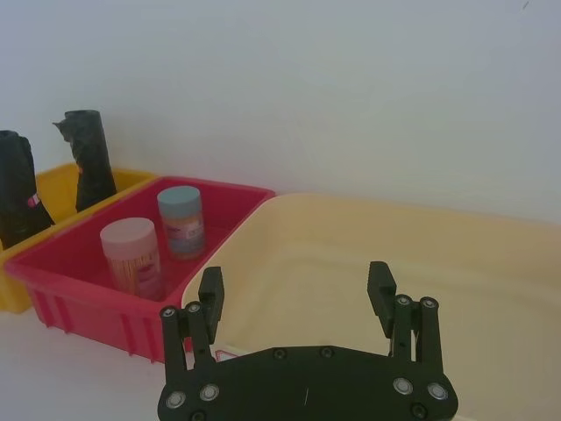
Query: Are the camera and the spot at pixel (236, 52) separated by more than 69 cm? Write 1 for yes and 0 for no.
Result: 0
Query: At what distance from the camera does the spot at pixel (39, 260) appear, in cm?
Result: 32.7 cm
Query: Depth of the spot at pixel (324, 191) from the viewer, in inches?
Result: 17.5 in
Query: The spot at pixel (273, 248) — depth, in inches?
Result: 16.7 in
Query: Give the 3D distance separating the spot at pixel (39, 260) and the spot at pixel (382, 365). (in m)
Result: 0.342 m
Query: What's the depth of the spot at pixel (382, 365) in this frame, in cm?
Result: 11.0 cm
